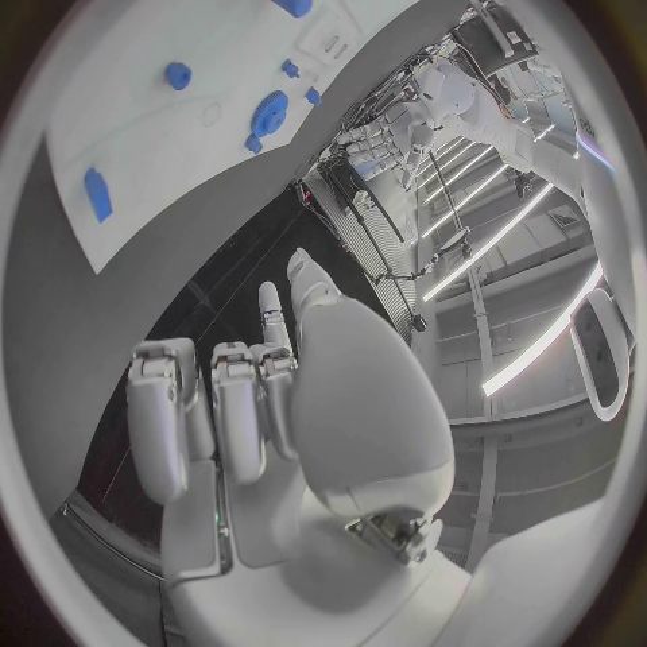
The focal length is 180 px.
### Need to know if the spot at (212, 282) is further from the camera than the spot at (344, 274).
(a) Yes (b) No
b

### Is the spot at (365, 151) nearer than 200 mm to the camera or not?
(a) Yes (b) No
b

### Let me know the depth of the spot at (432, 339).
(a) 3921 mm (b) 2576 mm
b

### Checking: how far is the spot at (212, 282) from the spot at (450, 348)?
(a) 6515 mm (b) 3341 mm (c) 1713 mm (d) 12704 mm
b

